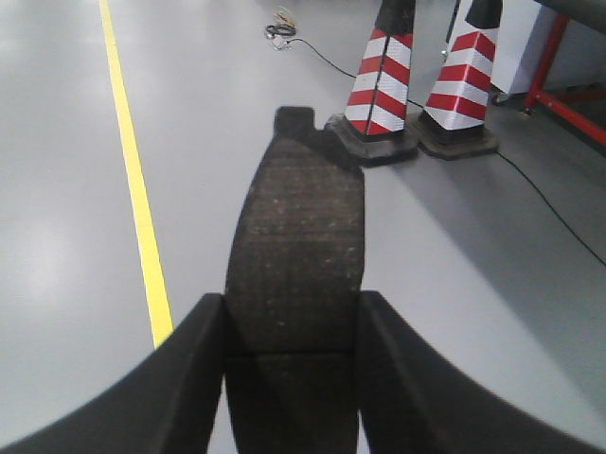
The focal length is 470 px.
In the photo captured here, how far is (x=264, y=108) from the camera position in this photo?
224.8 cm

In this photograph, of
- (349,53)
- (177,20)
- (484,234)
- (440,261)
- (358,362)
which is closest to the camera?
(358,362)

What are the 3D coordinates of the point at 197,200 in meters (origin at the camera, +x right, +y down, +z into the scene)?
(-0.342, -0.024, 1.700)

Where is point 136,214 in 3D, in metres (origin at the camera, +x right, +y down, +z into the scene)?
(-0.537, 0.027, 1.625)

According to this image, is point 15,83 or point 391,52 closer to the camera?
point 391,52

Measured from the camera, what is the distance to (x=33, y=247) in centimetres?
147.5

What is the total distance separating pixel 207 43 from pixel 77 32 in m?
0.773

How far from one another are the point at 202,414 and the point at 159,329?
1.262m

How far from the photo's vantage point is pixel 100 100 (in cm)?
219.8

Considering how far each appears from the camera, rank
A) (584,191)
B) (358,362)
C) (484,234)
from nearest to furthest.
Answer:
(358,362) → (484,234) → (584,191)

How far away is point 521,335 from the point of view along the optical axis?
135.5cm

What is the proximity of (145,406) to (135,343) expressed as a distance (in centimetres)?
126.9

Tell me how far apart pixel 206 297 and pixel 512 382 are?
134.4 centimetres

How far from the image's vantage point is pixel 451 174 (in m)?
1.942

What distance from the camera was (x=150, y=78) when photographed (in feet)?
7.853

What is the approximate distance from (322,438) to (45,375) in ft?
4.132

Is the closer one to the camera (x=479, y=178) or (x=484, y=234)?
(x=484, y=234)

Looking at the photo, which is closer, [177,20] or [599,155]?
[599,155]

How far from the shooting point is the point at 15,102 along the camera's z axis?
213.4 centimetres

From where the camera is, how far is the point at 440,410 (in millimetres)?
76

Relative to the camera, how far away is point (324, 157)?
0.118 m

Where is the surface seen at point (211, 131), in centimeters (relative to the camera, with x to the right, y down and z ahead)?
(-35.2, -33.0, 205.8)

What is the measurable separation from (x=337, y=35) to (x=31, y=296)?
2412mm
